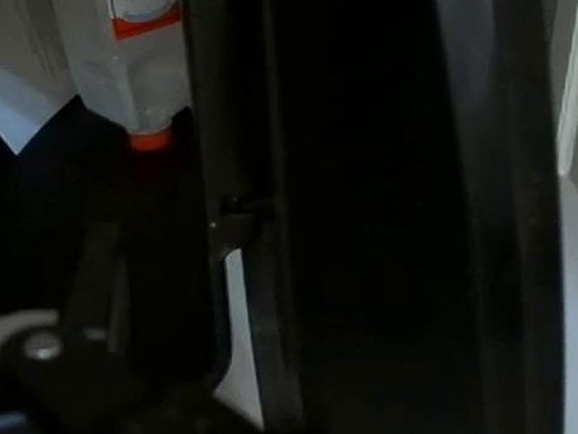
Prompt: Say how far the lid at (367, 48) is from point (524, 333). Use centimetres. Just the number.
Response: 13.6

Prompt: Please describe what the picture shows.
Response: The picture shows a dim close-up view of a large black object occupying the centre and right, with a translucent plastic bottle appearing cap-downward at the upper left and dark mechanical-looking parts at the lower left.

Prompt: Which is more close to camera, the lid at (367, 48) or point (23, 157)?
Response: lid at (367, 48)

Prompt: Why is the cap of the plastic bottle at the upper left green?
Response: The cap of the plastic bottle is not green; it is reddish-orange.

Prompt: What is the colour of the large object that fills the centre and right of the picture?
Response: The large object is black.

